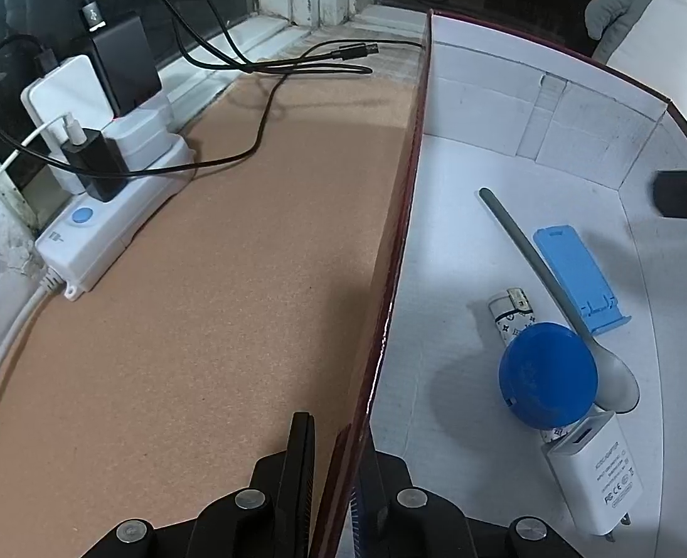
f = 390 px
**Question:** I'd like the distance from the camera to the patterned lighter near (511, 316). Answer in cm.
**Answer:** 18.2

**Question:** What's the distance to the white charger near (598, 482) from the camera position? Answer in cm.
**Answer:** 11.8

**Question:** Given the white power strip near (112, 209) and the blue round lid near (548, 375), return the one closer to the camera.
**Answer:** blue round lid

